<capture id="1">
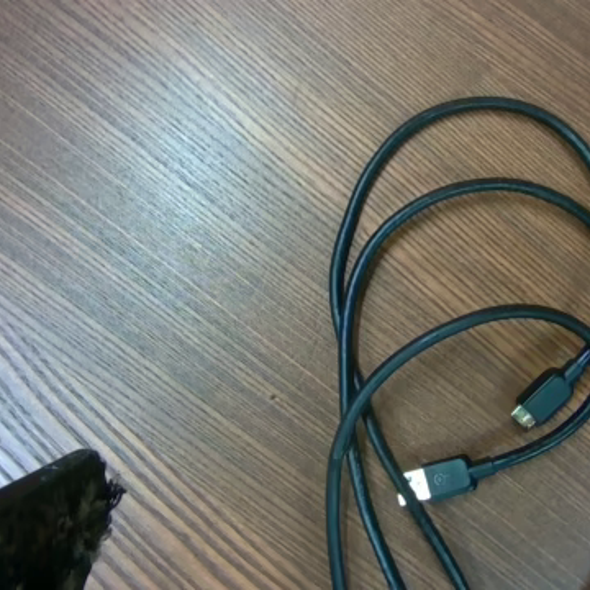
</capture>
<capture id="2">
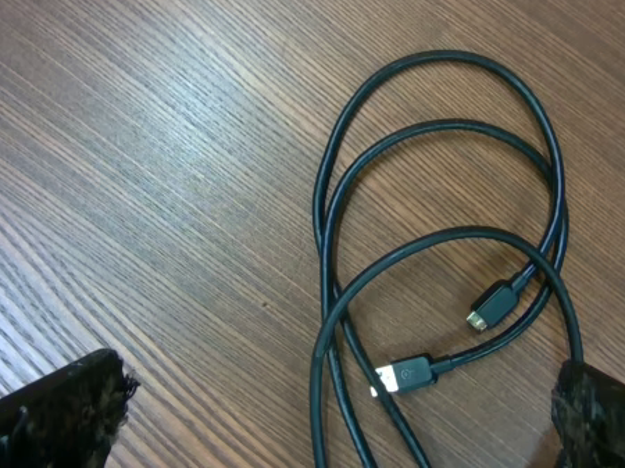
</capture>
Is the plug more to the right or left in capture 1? right
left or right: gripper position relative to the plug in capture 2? left
